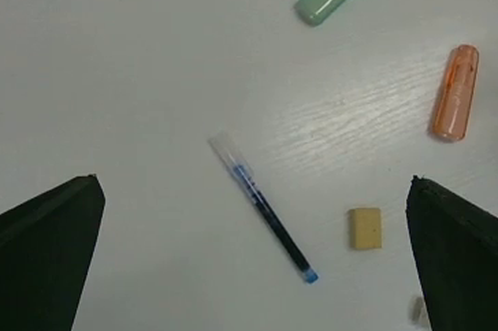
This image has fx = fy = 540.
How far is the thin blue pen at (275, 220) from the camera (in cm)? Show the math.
True size ≈ 14.1 cm
Opposite edges: (216, 135), (315, 279)
Size in the image = √((315 − 216)² + (279 − 135)²) = 175 px
Depth = focal length × true size ÷ size in the image = 540 × 14.1 ÷ 175 = 43.5 cm
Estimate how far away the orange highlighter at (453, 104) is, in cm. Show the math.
True size ≈ 8.6 cm
Opposite edges: (446, 140), (465, 45)
Size in the image = √((465 − 446)² + (140 − 45)²) = 97 px
Depth = focal length × true size ÷ size in the image = 540 × 8.6 ÷ 97 = 47.9 cm
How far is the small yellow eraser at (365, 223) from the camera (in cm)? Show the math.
True size ≈ 3.3 cm
Opposite edges: (365, 208), (365, 249)
Size in the image = 249 − 208 = 41 px
Depth = focal length × true size ÷ size in the image = 540 × 3.3 ÷ 41 = 43.5 cm
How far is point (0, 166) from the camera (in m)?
0.418
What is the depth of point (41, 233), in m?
0.114
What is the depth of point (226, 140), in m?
0.440
